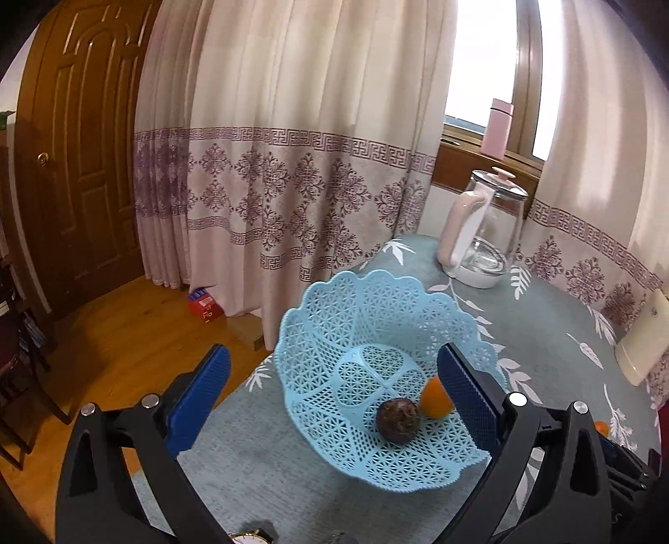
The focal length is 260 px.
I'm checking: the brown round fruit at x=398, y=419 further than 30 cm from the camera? no
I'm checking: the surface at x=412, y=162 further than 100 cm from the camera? no
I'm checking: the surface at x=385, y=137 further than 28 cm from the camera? yes
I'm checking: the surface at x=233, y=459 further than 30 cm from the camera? no
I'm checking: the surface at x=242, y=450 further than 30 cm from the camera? no
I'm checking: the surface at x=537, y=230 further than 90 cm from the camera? no
